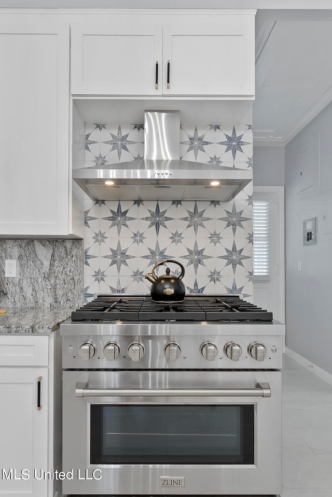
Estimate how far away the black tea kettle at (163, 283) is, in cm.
186.5
